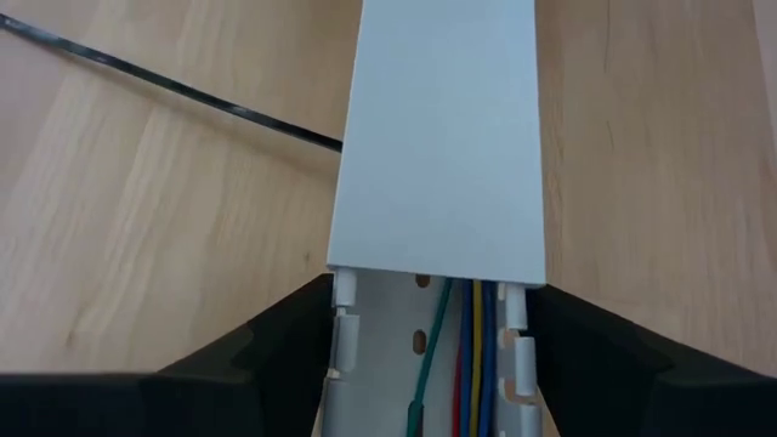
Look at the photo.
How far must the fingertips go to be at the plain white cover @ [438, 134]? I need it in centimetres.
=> 4.3
